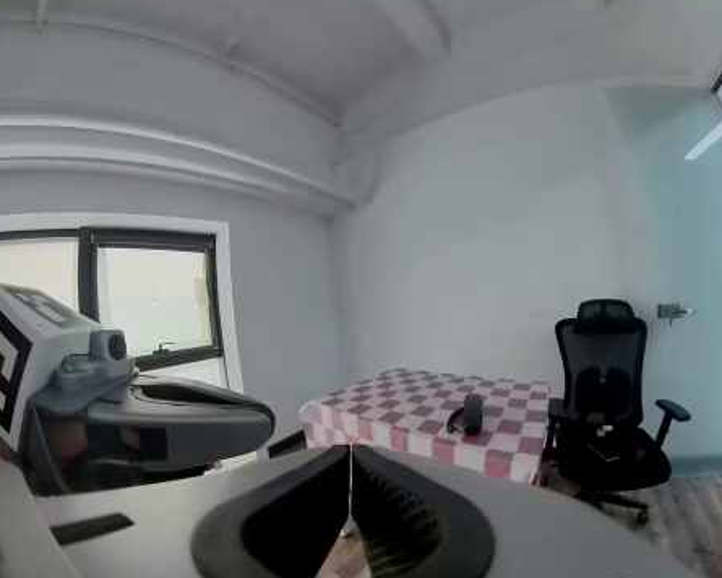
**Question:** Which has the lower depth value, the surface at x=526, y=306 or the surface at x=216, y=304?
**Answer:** The surface at x=526, y=306.

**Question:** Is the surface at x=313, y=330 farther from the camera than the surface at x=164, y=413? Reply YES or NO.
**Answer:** YES.

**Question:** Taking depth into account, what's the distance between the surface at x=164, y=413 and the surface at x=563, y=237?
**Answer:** 5.8 feet.

